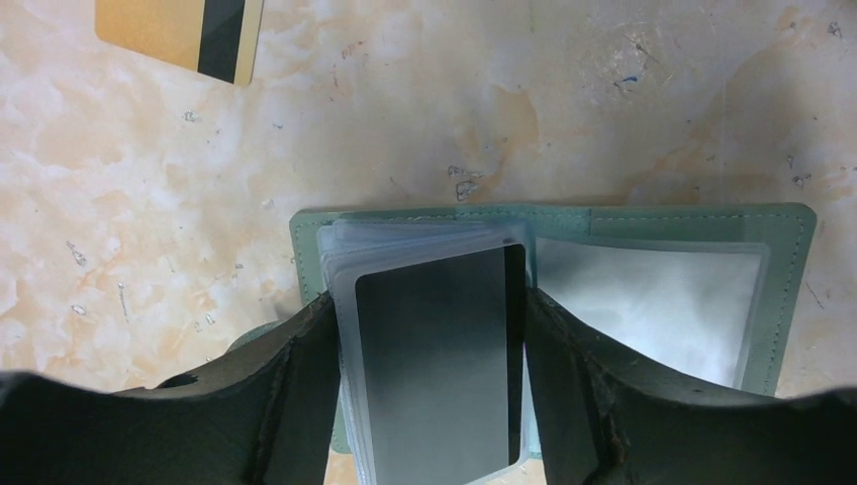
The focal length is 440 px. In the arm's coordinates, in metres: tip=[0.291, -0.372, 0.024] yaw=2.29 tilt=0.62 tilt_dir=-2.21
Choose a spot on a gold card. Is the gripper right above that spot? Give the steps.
Gold card: pixel (197, 34)
Where the gripper would land: (435, 299)
Offset right in the picture ≈ -0.078 m
Offset up in the picture ≈ 0.086 m
Picture right, in the arm's axes = (cos(yaw), sin(yaw)) = (cos(2.29), sin(2.29)) = (-0.659, 0.752)
Picture up, in the arm's axes = (-sin(yaw), cos(yaw)) = (-0.752, -0.659)
Move = offset right * picture right + offset up * picture up = -0.078 * (-0.659, 0.752) + 0.086 * (-0.752, -0.659) = (-0.013, -0.115) m
Goal = tip + move = (0.291, -0.372) + (-0.013, -0.115) = (0.278, -0.487) m
Distance to move = sqrt((-0.013)^2 + (-0.115)^2) = 0.116 m
Lined up (within 0.02 m)? 0.116 >= 0.02, so no
